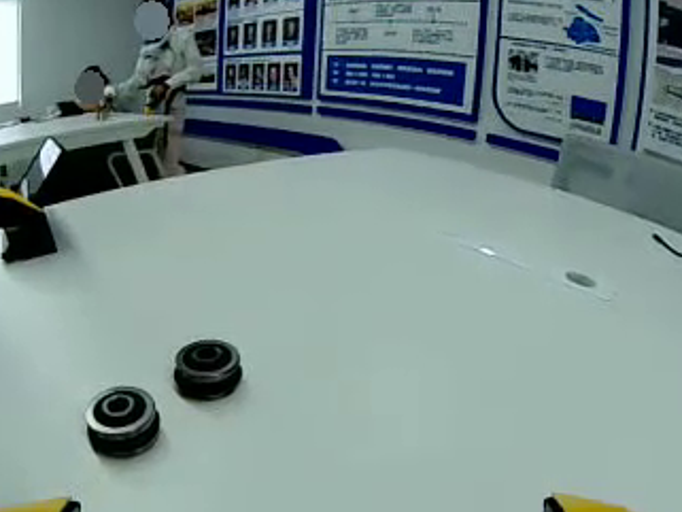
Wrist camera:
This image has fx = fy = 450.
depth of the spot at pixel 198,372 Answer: approx. 0.8 ft
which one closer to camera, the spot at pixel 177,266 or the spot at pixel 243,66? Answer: the spot at pixel 177,266
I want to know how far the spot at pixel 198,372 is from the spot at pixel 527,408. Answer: approx. 0.7 ft
